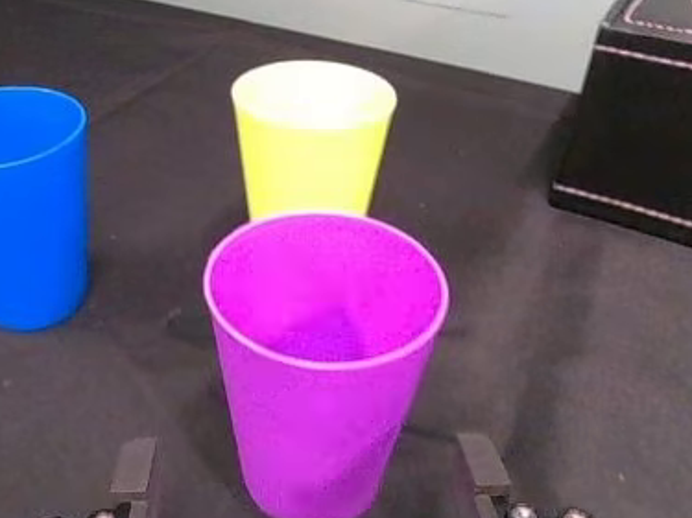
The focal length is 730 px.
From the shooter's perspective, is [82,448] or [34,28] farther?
[34,28]

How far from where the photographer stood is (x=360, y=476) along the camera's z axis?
209 mm

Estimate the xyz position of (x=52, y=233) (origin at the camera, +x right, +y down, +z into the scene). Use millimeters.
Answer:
(-107, -9, 255)

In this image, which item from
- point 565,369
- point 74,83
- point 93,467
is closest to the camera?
point 93,467

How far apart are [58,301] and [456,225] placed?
0.625ft

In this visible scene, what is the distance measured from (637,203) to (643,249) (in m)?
0.022

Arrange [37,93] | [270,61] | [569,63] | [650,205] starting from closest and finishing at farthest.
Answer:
[37,93], [650,205], [270,61], [569,63]

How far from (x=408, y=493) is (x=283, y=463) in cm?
5.7

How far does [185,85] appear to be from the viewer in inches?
18.50

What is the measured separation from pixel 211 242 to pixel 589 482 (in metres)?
0.185

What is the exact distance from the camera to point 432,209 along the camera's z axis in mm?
374

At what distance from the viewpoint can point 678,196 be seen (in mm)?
352

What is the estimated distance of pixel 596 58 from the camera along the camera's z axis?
0.333 meters

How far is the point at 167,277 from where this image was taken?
0.313m

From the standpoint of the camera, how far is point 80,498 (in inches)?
8.84

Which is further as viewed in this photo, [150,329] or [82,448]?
[150,329]

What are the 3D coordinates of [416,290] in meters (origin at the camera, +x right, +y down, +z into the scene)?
(0.019, 0.009, 0.209)

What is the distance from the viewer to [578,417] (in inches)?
10.76

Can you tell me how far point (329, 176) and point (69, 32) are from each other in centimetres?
36.3

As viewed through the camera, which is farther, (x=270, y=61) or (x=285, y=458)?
(x=270, y=61)

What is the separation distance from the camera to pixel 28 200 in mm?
238

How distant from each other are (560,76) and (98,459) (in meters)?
0.650

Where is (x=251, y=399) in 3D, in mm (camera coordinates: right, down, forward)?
(-25, 36, 188)
